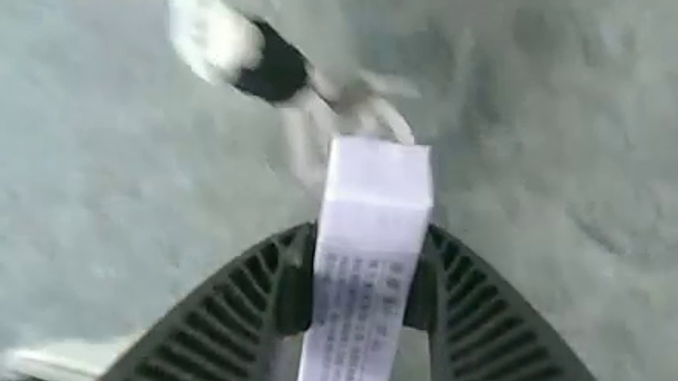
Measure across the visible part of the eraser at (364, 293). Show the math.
Physical size ≈ 1.7 cm
Edges: (314, 286), (404, 300)
Apparent size = √((404 − 314)² + (300 − 286)²) = 91 px
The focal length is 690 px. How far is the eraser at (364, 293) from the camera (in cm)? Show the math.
Depth = focal length × physical size / apparent size = 690 × 1.7 / 91 = 12.9 cm
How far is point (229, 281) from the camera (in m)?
0.114
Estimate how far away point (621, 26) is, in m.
0.311
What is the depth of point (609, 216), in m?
0.300
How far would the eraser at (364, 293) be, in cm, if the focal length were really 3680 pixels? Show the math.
Depth = focal length × physical size / apparent size = 3680 × 1.7 / 91 = 68.7 cm
